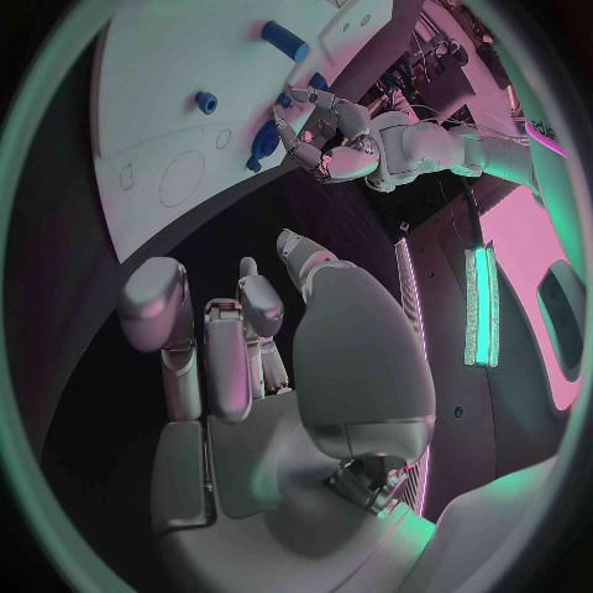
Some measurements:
**Question:** How far is point 262,153 from me, looking through this camera, in meters?
**Answer:** About 0.236m.

**Question:** Which one's further back, point 147,235 or point 155,247?
**Answer:** Point 155,247.

**Question:** In this image, which is closer: point 297,115 or point 230,127?
**Answer:** Point 230,127.

